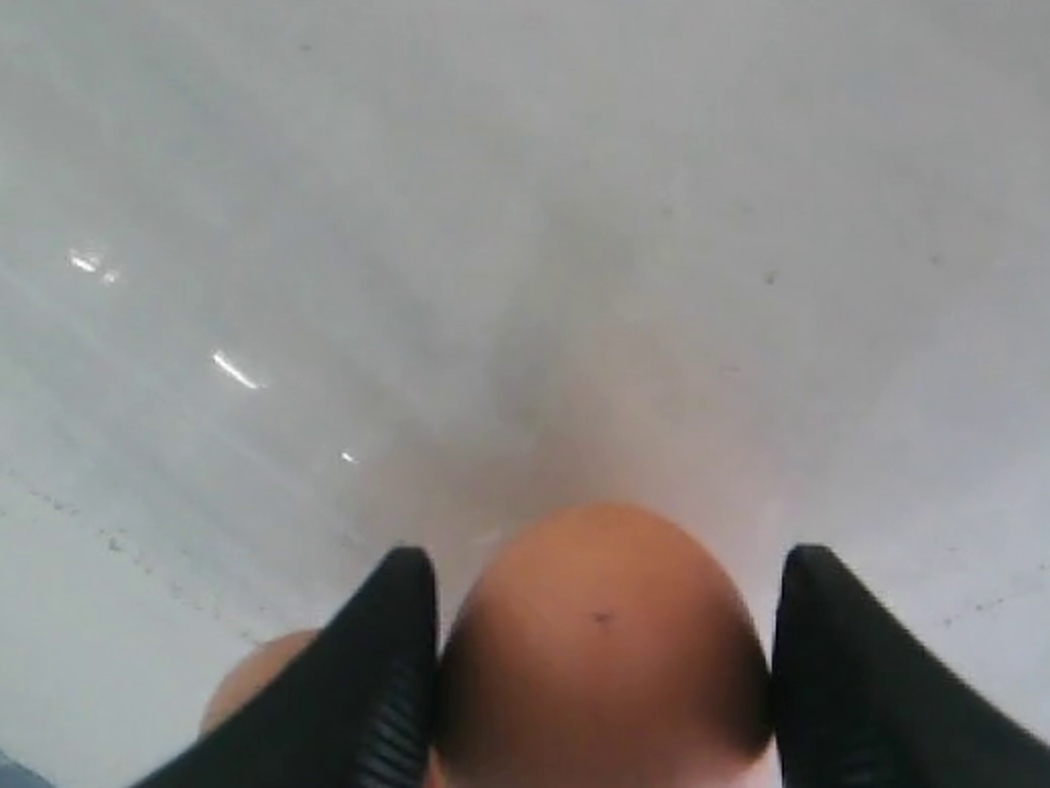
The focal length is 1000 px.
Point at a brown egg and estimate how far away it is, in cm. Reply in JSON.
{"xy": [606, 719], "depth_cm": 9.9}
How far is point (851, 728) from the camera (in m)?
0.08
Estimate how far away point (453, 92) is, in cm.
11.1
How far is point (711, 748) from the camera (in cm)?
8.1
